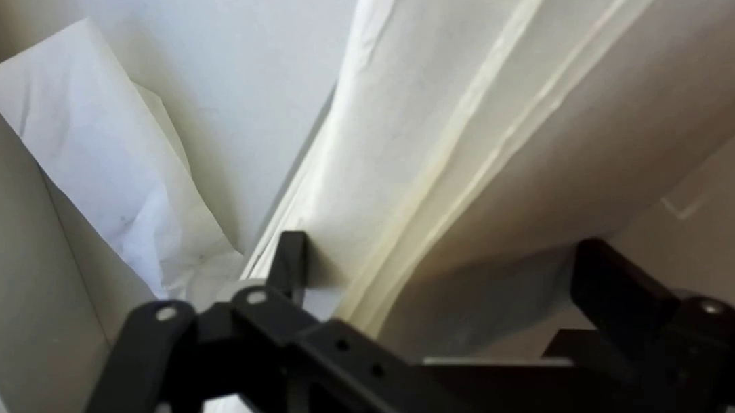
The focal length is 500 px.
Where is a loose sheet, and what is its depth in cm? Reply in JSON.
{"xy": [110, 165], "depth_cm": 31.9}
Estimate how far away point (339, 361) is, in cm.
8.8
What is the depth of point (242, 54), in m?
0.311
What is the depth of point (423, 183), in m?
0.132
